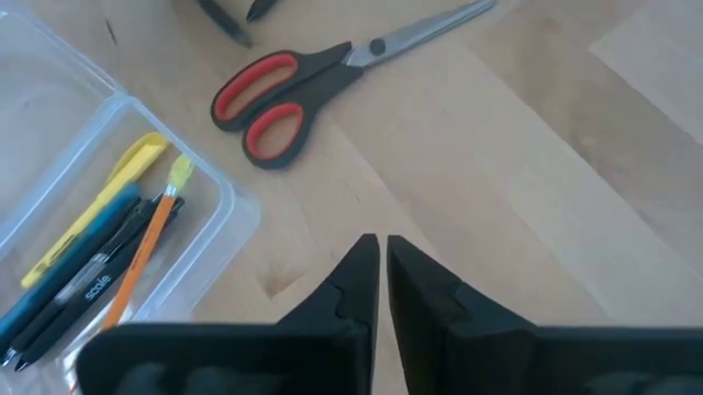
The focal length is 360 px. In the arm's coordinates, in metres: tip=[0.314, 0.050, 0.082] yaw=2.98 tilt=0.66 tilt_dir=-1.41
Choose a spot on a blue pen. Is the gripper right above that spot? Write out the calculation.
Blue pen: at (105, 224)
Going straight down, the gripper lands at: (410, 272)
Offset right in the image: about -0.191 m
Offset up in the image: about 0.032 m
Image right, in the arm's axes = (cos(yaw), sin(yaw)) = (cos(2.98), sin(2.98)) = (-0.987, 0.161)
Image up, in the arm's axes = (-sin(yaw), cos(yaw)) = (-0.161, -0.987)
Move = offset right * image right + offset up * image up = -0.191 * (-0.987, 0.161) + 0.032 * (-0.161, -0.987) = (0.183, -0.062) m
New position = tip + move = (0.314, 0.050) + (0.183, -0.062) = (0.497, -0.012) m
Length of the move = sqrt(0.183^2 + (-0.062)^2) = 0.193 m
Lined up (within 0.02 m)? 0.193 >= 0.02, so no
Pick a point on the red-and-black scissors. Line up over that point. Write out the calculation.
Red-and-black scissors: at (327, 69)
Going straight down, the gripper lands at: (410, 272)
Offset right in the image: about -0.046 m
Offset up in the image: about 0.125 m
Image right, in the arm's axes = (cos(yaw), sin(yaw)) = (cos(2.98), sin(2.98)) = (-0.987, 0.161)
Image up, in the arm's axes = (-sin(yaw), cos(yaw)) = (-0.161, -0.987)
Move = offset right * image right + offset up * image up = -0.046 * (-0.987, 0.161) + 0.125 * (-0.161, -0.987) = (0.025, -0.131) m
New position = tip + move = (0.314, 0.050) + (0.025, -0.131) = (0.339, -0.081) m
Length of the move = sqrt(0.025^2 + (-0.131)^2) = 0.133 m
Lined up before the move (within 0.02 m)? 0.133 >= 0.02, so no
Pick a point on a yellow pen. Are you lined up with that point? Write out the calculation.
Yellow pen: at (137, 158)
Going straight down, the gripper lands at: (410, 272)
Offset right in the image: about -0.177 m
Offset up in the image: about 0.077 m
Image right, in the arm's axes = (cos(yaw), sin(yaw)) = (cos(2.98), sin(2.98)) = (-0.987, 0.161)
Image up, in the arm's axes = (-sin(yaw), cos(yaw)) = (-0.161, -0.987)
Move = offset right * image right + offset up * image up = -0.177 * (-0.987, 0.161) + 0.077 * (-0.161, -0.987) = (0.162, -0.104) m
New position = tip + move = (0.314, 0.050) + (0.162, -0.104) = (0.476, -0.054) m
Length of the move = sqrt(0.162^2 + (-0.104)^2) = 0.193 m
Lined up (within 0.02 m)? 0.193 >= 0.02, so no
